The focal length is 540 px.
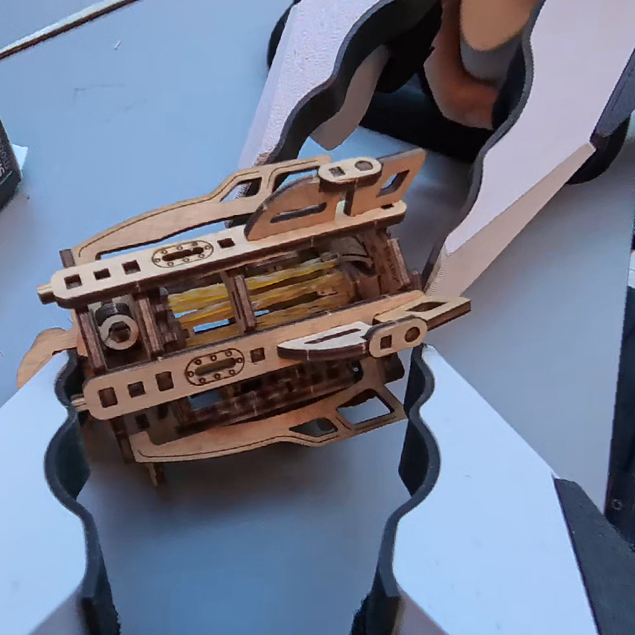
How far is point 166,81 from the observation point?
0.284 m

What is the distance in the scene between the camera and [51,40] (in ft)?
0.951

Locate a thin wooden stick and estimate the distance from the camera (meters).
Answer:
(67, 23), 0.296 meters

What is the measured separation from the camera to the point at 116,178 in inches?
9.33

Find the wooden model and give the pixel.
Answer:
(233, 322)

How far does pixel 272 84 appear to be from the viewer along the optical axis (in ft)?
0.545

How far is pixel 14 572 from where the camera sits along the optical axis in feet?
0.210

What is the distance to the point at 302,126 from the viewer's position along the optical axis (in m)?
0.170
